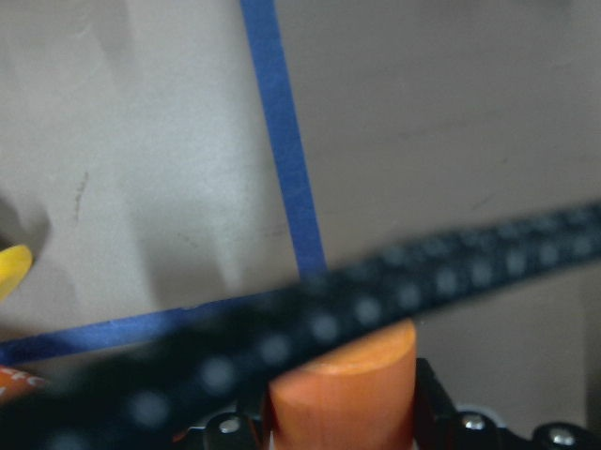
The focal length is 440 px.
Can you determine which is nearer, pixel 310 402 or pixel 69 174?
pixel 310 402

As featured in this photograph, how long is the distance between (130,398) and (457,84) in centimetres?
14.2

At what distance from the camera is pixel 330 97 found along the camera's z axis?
140mm

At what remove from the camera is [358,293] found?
14.8 cm

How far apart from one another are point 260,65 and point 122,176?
57mm

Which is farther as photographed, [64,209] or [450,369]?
[450,369]

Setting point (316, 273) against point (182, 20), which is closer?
point (182, 20)

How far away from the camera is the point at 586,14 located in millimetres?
137

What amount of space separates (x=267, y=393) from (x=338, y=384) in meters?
0.025

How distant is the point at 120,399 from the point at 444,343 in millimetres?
114

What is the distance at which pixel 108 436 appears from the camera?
0.115 m

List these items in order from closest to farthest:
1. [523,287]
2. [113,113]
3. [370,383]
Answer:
1. [370,383]
2. [113,113]
3. [523,287]

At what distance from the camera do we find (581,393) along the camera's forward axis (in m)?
0.173

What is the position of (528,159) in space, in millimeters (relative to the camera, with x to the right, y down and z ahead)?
(77, -23, 149)

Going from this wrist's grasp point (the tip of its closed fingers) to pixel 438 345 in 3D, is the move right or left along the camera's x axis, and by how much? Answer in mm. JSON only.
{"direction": "right", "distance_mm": 39}

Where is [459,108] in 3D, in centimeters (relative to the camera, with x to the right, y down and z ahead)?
(5.1, -3.9, 14.3)

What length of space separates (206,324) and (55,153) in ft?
0.249

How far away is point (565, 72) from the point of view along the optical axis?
14.2cm

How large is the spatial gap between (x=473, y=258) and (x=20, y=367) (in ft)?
0.557

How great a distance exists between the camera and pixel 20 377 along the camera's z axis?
14.4cm

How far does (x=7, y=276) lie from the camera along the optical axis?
0.128m

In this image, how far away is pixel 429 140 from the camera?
5.72 inches

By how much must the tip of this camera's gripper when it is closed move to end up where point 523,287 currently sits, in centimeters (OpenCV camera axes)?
(6.9, -3.5, 0.1)

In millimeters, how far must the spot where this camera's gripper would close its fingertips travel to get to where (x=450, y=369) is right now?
45

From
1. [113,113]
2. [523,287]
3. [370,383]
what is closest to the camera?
[370,383]

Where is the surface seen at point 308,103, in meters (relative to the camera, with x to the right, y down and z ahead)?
(0.002, -0.040, 0.140)
